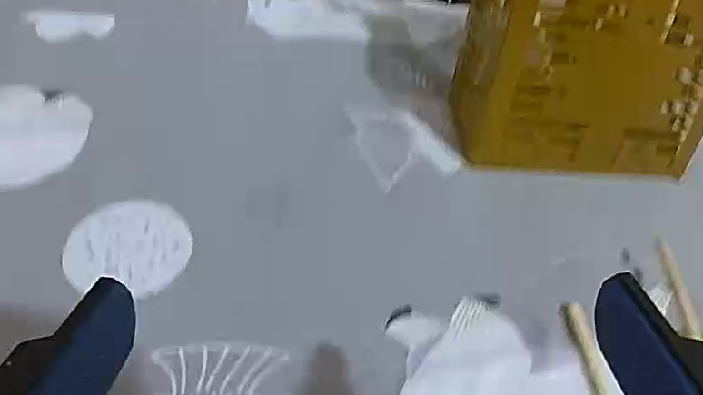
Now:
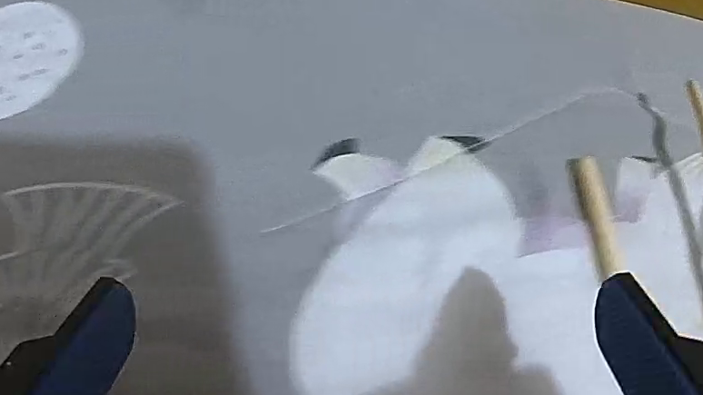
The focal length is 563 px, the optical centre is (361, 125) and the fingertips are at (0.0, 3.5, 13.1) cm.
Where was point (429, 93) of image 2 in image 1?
[455, 267]
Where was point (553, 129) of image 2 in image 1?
[548, 284]
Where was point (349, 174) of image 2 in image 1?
[409, 330]
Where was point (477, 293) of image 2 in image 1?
out of view
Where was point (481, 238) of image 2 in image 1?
[505, 365]
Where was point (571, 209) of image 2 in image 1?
[565, 339]
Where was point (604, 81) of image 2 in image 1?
[583, 240]
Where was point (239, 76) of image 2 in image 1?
[319, 265]
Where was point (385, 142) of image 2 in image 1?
[431, 305]
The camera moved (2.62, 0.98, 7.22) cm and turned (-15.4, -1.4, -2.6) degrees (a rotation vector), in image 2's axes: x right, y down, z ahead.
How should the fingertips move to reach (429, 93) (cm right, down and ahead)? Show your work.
In image 1: (455, 267)
Lens distortion: too large to triangulate
Depth: about 18.6 cm
Right of the camera = (x - centre x) * depth / focal length = (429 - 361) * 18.6 / 563 = 2.2 cm
Down from the camera = (y - centre y) * depth / focal length = (93 - 125) * 18.6 / 563 = -1.1 cm
Offset = (right, down, depth) - fingertips = (2.2, -1.1, 18.6) - (0.0, 3.5, 13.1) = (2.2, -4.6, 5.5) cm
Is that point where the fingertips would close? no
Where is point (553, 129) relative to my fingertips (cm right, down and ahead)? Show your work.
In image 1: (548, 284)
Lens distortion: too large to triangulate
Depth: about 18.4 cm
Right of the camera: about 6.5 cm
Down from the camera: about 0.1 cm
Offset = (right, down, depth) - fingertips = (6.5, 0.1, 18.4) - (0.0, 3.5, 13.1) = (6.5, -3.4, 5.3) cm
Is that point where the fingertips would close? no
